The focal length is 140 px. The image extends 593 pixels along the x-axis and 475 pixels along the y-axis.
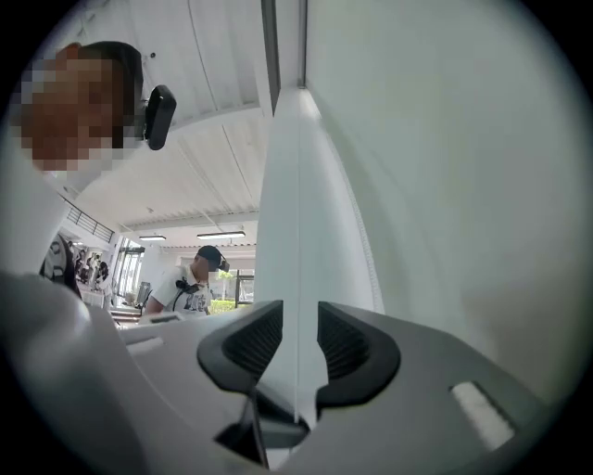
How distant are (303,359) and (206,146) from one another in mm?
2141

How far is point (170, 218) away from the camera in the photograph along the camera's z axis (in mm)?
2639

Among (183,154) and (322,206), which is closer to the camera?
(322,206)

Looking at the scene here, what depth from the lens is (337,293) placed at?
0.656 feet

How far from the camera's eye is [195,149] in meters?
1.401

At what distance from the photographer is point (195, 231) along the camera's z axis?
2.872 meters

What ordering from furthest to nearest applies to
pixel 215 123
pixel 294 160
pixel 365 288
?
pixel 215 123 > pixel 294 160 > pixel 365 288

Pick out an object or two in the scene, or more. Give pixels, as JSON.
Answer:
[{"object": "bead chain", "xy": [369, 264]}]

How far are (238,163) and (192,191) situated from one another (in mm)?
1108

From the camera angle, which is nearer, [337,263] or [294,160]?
[337,263]

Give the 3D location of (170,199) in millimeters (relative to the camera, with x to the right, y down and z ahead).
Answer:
(-2499, -692, 2125)

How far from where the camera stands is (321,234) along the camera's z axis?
0.790 feet

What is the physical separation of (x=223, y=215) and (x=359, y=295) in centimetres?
307.0

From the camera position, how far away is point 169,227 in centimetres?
259.4

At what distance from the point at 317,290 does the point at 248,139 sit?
71.99 inches

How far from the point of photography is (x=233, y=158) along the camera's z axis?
161.8 centimetres

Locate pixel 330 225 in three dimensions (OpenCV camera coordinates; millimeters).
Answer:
(57, -17, 248)

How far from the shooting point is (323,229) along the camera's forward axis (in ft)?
0.803
